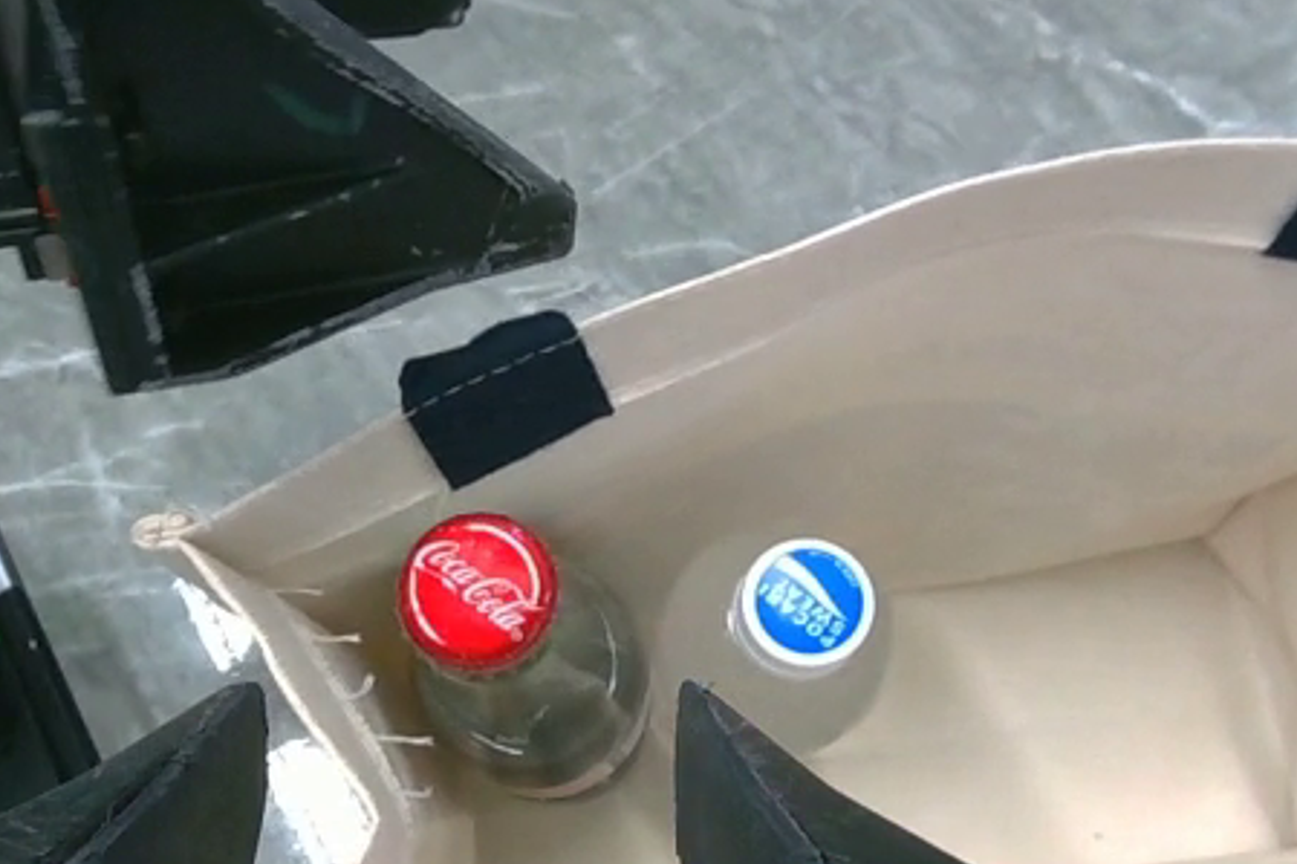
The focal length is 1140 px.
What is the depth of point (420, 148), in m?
0.184
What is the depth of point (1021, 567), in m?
0.430
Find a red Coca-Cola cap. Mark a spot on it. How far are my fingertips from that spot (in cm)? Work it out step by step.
Where the fingertips would meet: at (463, 712), depth ≈ 14.9 cm
Red Coca-Cola cap: at (483, 590), depth ≈ 18.6 cm
Forward = object depth − fingertip depth = 18.6 − 14.9 = 3.7 cm
Right of the fingertips ≈ 0.2 cm
Down from the fingertips ≈ -1.5 cm
Total distance = √(forward² + right² + down²) = √(3.7² + 0.2² + (-1.5)²) = 4.0 cm
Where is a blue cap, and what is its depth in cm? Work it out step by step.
Position in the image: (804, 602)
Edges: (732, 608), (873, 608)
Size in pixels = 873 − 732 = 141 px
True size ≈ 3.1 cm
Depth = focal length × true size / size in pixels = 1140 × 3.1 / 141 = 25.1 cm
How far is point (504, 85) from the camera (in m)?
0.526
